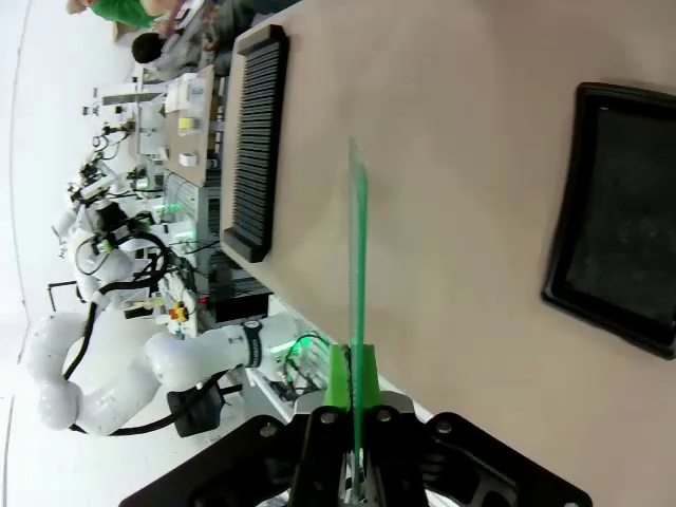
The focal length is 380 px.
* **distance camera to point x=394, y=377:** 51cm
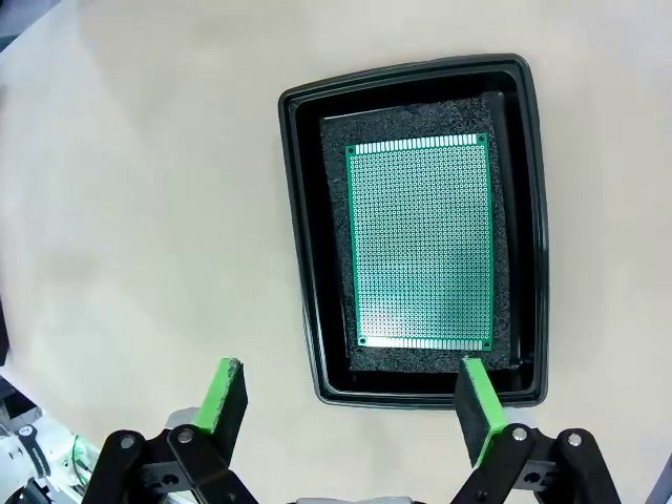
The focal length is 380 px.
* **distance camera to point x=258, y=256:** 26cm
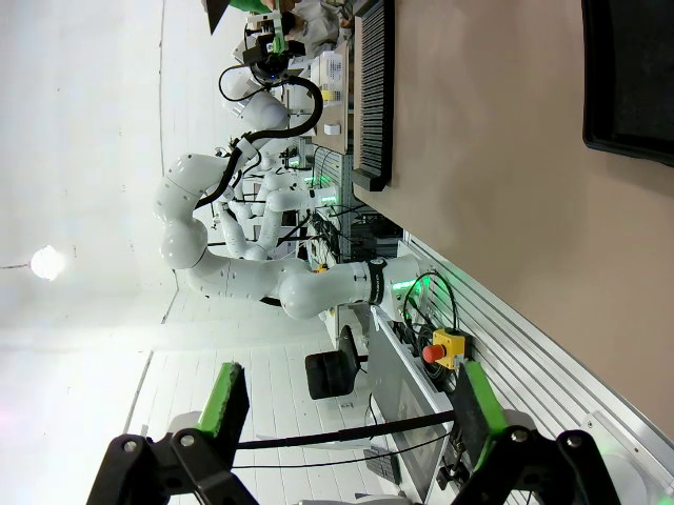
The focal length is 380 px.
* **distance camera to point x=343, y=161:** 200cm
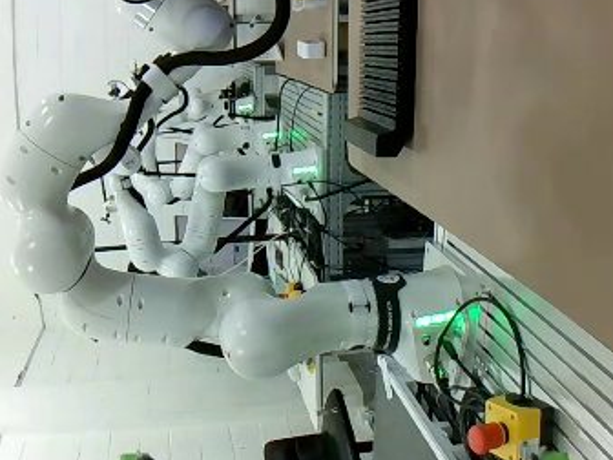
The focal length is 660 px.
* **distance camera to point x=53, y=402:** 438cm
